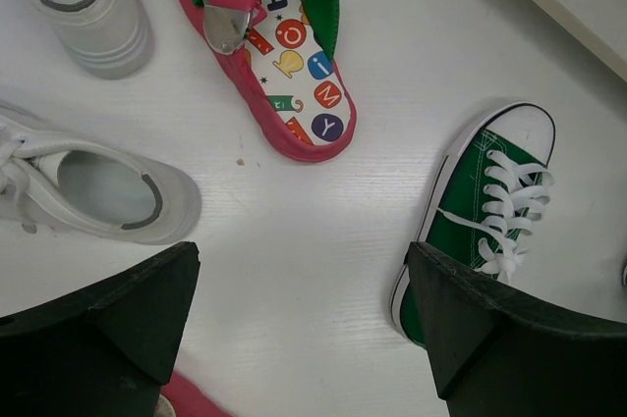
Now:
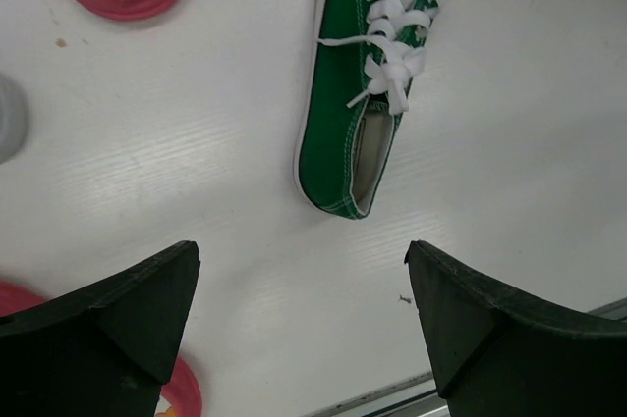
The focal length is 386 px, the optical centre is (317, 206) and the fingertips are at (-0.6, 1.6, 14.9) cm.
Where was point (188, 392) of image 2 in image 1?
out of view
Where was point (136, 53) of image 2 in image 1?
[294, 182]
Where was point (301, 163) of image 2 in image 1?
[402, 305]
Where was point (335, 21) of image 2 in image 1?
[454, 198]
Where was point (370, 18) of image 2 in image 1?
[488, 210]
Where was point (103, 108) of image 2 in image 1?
[256, 217]
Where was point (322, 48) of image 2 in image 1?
[440, 216]
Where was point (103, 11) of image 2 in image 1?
[286, 152]
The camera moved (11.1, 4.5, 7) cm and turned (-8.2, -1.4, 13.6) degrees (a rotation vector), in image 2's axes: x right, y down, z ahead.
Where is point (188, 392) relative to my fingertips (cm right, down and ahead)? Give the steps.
Same point in image 1: out of view, so can't triangulate
Depth by eye ~ 28.6 cm
Right of the camera ~ -9.7 cm
Down from the camera ~ 14.0 cm
Offset = (right, down, depth) - fingertips = (-9.7, 14.0, 28.6) - (-0.6, 1.6, 14.9) = (-9.1, 12.4, 13.7) cm
If I closed now, would that point be between the fingertips? no
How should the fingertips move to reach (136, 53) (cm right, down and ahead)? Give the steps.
Same point in image 1: (294, 182)
Lens distortion: small
Without the rotation = (294, 182) rotated by (8.2, 1.4, -13.6) degrees = (291, 131)
Disparity in x = 291 - 136 = 155 px
Pixels from centre = 291 - 317 = -26 px
Depth = (focal length * move right - pixels from centre * move ahead) / disparity = (386 * 11.1 - (-26) * 7) / 155 = (4284.6 - (-182)) / 155 = 4466.6 / 155 = 28.8 cm
Right of the camera ~ -13.7 cm
Down from the camera ~ -11.6 cm
Offset = (right, down, depth) - fingertips = (-13.7, -11.6, 28.8) - (-0.6, 1.6, 14.9) = (-13.1, -13.2, 13.9) cm
If I closed now, would that point be between the fingertips? no
